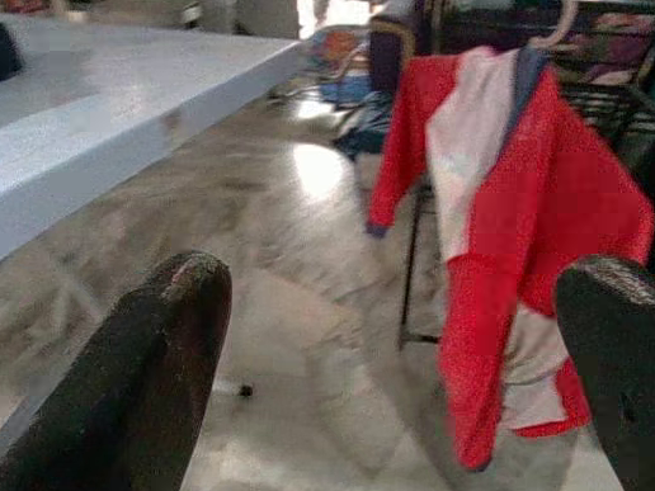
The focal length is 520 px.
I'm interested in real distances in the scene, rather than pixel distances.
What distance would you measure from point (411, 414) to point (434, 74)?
2.050 feet

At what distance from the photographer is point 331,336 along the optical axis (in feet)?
3.74

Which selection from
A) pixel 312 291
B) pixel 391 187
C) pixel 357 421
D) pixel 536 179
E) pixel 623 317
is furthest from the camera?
pixel 312 291

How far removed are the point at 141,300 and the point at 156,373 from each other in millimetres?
13

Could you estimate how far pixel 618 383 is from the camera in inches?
3.02

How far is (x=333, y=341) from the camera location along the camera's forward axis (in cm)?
112.9

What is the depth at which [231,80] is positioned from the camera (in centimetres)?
62.0

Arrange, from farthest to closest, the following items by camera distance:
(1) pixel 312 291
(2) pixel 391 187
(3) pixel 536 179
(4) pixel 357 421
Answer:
(1) pixel 312 291 > (4) pixel 357 421 > (2) pixel 391 187 > (3) pixel 536 179

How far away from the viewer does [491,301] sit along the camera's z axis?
0.61m

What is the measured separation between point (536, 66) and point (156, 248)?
3.677 ft

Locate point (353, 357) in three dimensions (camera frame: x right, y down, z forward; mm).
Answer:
(56, 238, 1093)

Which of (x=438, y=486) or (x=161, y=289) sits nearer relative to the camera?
(x=161, y=289)

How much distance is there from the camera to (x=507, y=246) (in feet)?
1.91

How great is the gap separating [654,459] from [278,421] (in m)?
0.95

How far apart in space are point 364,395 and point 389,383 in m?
0.06

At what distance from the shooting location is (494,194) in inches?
23.21

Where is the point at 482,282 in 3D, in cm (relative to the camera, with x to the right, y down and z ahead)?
(18.7, 4.4, 60.9)

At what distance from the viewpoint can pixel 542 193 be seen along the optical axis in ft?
1.85

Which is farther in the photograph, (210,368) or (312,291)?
(312,291)

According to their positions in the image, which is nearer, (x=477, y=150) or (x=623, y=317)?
(x=623, y=317)

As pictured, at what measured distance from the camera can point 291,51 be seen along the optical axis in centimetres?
74.7

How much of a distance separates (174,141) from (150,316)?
1.636 feet

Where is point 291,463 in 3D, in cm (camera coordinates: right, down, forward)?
(-6.2, 38.0, 89.5)
